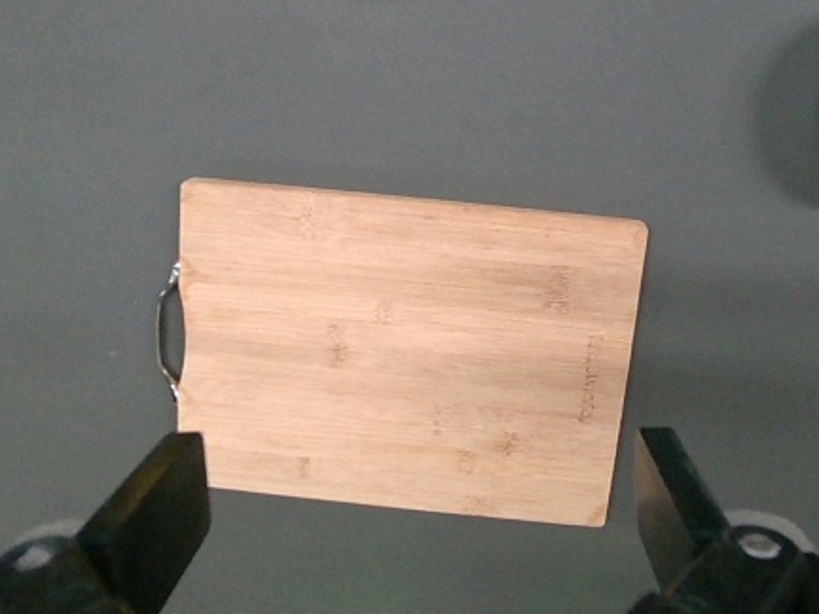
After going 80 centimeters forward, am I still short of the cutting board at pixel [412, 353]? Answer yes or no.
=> no
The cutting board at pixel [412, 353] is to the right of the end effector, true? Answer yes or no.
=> no
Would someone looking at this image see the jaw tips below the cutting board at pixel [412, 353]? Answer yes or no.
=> yes
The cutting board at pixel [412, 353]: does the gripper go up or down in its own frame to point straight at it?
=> down
